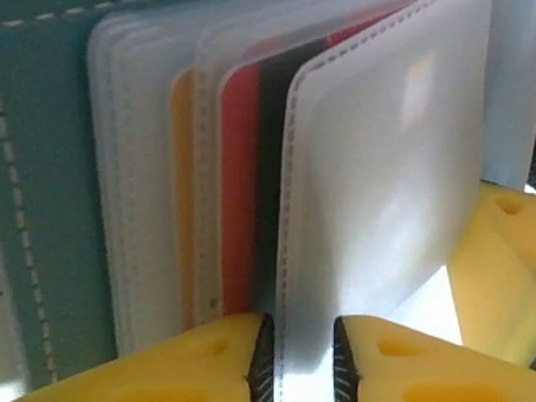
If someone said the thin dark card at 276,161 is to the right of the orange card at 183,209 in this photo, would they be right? yes
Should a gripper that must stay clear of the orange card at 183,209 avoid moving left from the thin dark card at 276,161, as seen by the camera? yes
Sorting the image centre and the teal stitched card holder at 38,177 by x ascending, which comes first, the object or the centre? the object
